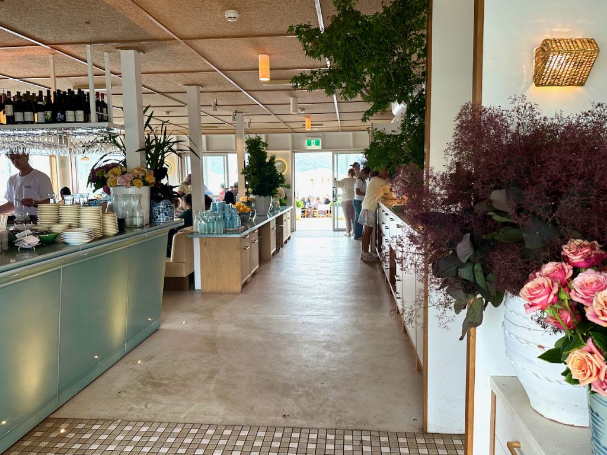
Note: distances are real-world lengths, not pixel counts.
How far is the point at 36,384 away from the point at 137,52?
3.42 metres

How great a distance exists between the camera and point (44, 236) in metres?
3.15

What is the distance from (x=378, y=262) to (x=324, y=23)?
4.80 m

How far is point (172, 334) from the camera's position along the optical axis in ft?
14.9

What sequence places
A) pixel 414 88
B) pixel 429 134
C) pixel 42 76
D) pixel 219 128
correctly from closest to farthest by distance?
pixel 429 134, pixel 414 88, pixel 42 76, pixel 219 128

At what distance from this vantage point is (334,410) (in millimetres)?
3043

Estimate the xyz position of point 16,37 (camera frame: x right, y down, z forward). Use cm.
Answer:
(-262, -174, 427)

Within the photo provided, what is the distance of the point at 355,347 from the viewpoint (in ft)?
13.6

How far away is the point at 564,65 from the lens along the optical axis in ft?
5.00

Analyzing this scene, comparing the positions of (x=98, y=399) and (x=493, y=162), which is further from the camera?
(x=98, y=399)

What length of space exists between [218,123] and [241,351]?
8.29 metres

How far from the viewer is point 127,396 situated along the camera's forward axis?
10.7ft

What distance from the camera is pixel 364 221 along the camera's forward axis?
27.3 feet

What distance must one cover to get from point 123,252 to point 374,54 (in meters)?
2.51

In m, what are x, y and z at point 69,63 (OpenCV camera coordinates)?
(-2.66, -1.87, 5.29)

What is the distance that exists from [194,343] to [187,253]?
222cm

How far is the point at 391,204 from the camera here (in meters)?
5.95

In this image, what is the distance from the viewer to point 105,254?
355 centimetres

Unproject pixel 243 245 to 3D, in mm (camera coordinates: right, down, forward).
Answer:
(-809, 246, 6328)

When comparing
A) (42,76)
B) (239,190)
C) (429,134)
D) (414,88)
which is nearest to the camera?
(429,134)

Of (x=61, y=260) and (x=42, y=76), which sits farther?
(x=42, y=76)

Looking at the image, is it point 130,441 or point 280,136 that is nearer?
point 130,441

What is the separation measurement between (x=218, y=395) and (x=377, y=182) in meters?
5.15
